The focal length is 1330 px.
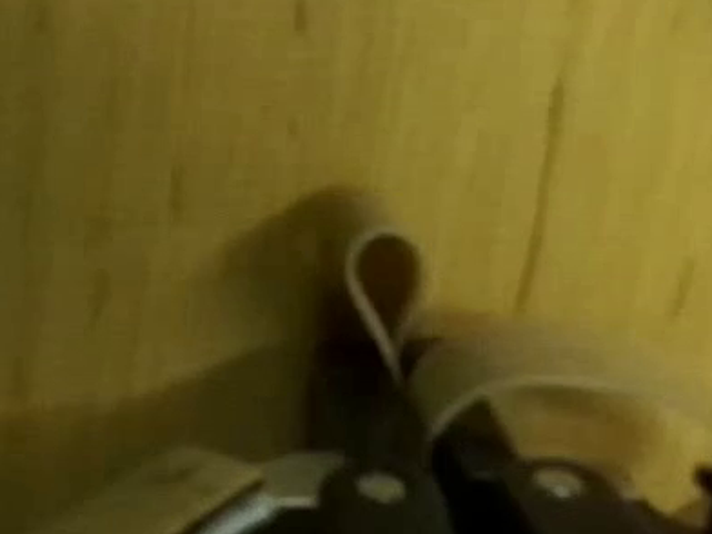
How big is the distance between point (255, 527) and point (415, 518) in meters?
0.014

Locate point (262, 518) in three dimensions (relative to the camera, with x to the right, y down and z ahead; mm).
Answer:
(-9, 23, 120)

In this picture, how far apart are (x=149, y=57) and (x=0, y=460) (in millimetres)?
59

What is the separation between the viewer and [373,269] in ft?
0.559

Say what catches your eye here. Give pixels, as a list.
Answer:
- tan rubber band [382, 282]

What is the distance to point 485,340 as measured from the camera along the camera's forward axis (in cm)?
16.7

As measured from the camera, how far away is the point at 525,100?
167 mm

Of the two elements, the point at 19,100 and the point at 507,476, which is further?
the point at 19,100

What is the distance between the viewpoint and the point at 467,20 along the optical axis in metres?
0.163

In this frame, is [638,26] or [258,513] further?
[638,26]

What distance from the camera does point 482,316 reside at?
0.176 meters

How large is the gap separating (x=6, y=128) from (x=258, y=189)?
3.2 cm

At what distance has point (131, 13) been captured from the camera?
15.9cm

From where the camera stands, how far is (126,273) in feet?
0.556

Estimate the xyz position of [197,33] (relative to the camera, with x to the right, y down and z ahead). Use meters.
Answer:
(-0.019, -0.028, 0.160)

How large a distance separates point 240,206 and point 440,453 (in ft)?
0.143

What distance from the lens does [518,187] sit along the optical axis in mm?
171
